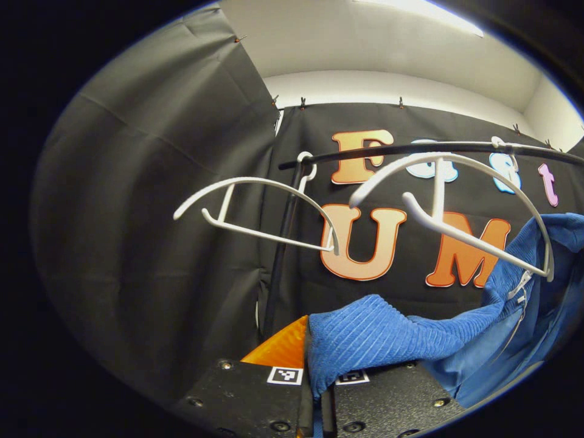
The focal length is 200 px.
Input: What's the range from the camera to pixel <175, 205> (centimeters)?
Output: around 45.2 centimetres
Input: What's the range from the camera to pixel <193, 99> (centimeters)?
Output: around 41.1 centimetres
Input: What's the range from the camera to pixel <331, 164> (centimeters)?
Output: around 76.0 centimetres
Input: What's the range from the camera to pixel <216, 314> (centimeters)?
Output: around 58.4 centimetres
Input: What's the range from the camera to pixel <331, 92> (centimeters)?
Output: around 136.1 centimetres
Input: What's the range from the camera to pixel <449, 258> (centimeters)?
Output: around 48.9 centimetres
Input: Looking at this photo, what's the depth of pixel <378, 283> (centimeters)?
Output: around 60.6 centimetres
